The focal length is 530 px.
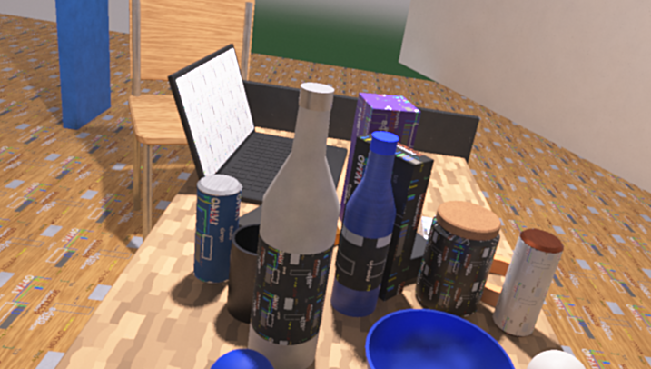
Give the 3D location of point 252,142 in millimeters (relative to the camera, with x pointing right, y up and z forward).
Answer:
(-152, 89, 1121)

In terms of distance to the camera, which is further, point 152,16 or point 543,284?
point 152,16

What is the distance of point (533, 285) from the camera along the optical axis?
25.02 inches

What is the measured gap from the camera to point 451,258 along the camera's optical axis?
653 millimetres

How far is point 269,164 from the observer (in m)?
1.03

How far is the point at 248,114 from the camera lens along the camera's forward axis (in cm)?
115.1

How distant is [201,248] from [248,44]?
1444 millimetres

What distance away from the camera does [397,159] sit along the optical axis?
2.094ft

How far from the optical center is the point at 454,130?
1226 mm

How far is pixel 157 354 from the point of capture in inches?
22.43

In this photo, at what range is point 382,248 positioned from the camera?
0.63m

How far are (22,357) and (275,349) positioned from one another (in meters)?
1.12

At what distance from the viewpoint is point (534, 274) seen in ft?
2.07

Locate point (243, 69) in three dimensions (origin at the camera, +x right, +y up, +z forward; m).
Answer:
(-0.307, 0.432, 2.010)

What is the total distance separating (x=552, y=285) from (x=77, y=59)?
237.8cm

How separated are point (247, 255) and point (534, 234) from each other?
34.7 cm

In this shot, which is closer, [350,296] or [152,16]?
[350,296]

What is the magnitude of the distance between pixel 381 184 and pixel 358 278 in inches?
4.78

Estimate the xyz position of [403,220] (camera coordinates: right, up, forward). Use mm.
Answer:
(96, -44, 653)

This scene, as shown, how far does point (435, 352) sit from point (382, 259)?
12.1cm
